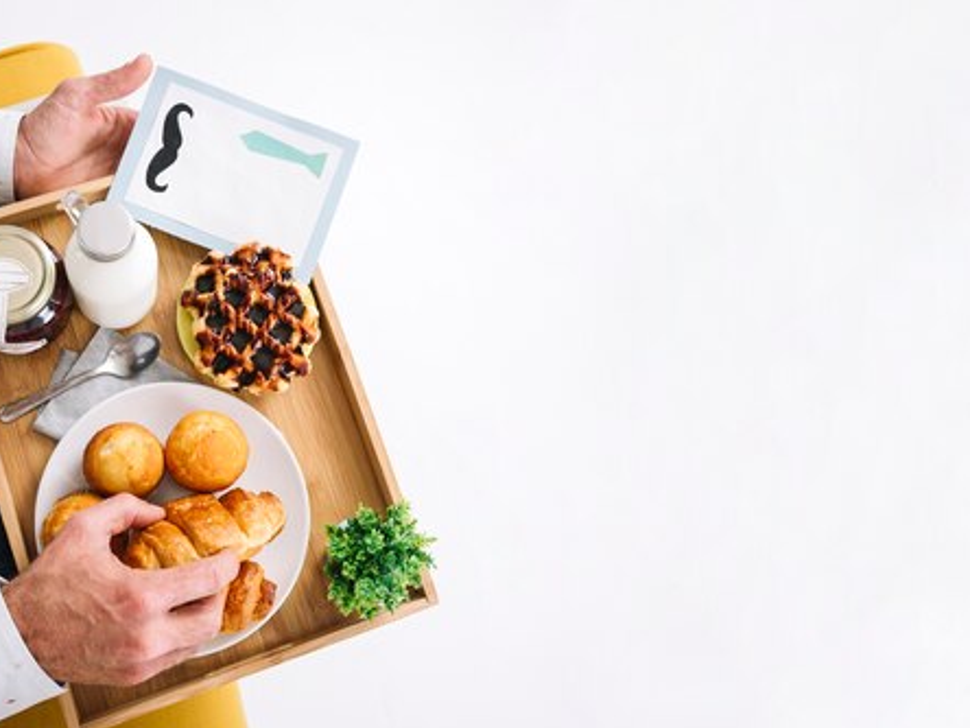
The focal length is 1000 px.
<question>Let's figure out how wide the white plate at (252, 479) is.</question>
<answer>19.8 centimetres.</answer>
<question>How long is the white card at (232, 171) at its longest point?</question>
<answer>17.7 centimetres.</answer>
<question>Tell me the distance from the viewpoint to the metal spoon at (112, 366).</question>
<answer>77.1 centimetres.</answer>
